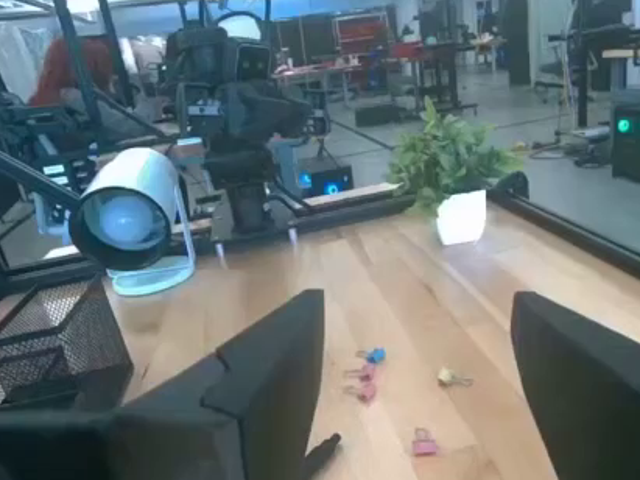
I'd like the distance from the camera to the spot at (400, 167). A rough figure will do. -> ~62 cm.
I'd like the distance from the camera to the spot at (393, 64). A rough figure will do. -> ~456 cm.
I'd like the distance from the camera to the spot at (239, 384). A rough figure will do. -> ~7 cm.
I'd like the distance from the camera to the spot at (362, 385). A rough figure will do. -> ~40 cm.
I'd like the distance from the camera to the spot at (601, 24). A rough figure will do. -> ~358 cm.
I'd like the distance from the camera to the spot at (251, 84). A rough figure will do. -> ~63 cm.
